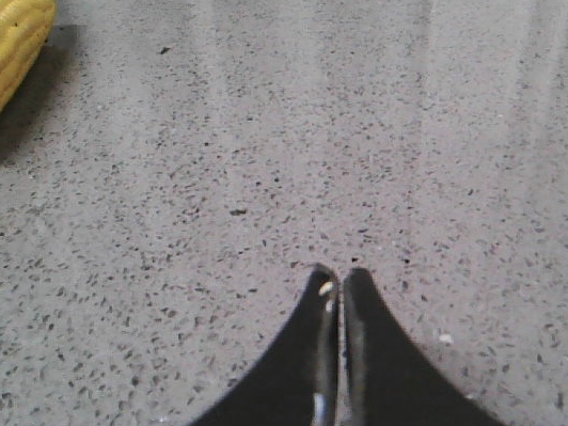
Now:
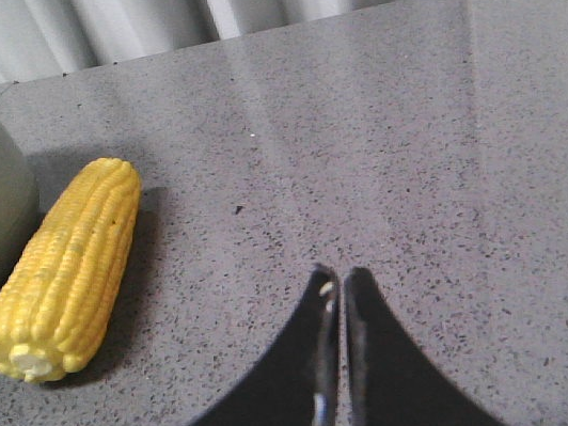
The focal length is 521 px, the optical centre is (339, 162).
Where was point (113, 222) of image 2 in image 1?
[16, 24]
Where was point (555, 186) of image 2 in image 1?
[502, 62]
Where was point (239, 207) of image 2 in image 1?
[166, 49]
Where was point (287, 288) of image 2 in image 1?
[207, 118]
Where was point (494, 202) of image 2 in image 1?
[439, 69]
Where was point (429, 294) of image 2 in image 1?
[360, 133]
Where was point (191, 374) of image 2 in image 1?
[84, 177]
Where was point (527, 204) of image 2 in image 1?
[472, 74]
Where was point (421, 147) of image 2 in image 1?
[371, 22]
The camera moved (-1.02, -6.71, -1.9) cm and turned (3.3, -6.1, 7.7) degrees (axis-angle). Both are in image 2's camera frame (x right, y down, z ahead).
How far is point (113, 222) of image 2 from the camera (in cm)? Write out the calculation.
Match in image 1: (16, 24)
Lens distortion: small
Without the rotation = (16, 24) rotated by (-3.3, 6.1, -7.7) degrees = (79, 100)
Disparity in y = 100 − 222 = -122 px
Pixels from centre = 100 − 162 = -62 px
Depth = (focal length × move down − pixels from centre × move ahead) ÷ disparity = (521 × (-6.71) − (-62) × (-1.9)) ÷ (-122) = (-3495.91 − 117.8) ÷ (-122) = -3613.71 ÷ (-122) = 29.6 cm
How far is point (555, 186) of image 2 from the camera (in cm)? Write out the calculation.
Match in image 1: (502, 62)
Lens distortion: small
Without the rotation = (502, 62) rotated by (-3.3, 6.1, -7.7) degrees = (549, 64)
Disparity in y = 64 − 186 = -122 px
Pixels from centre = 64 − 162 = -98 px
Depth = (focal length × move down − pixels from centre × move ahead) ÷ disparity = (521 × (-6.71) − (-98) × (-1.9)) ÷ (-122) = (-3495.91 − 186.2) ÷ (-122) = -3682.11 ÷ (-122) = 30.2 cm
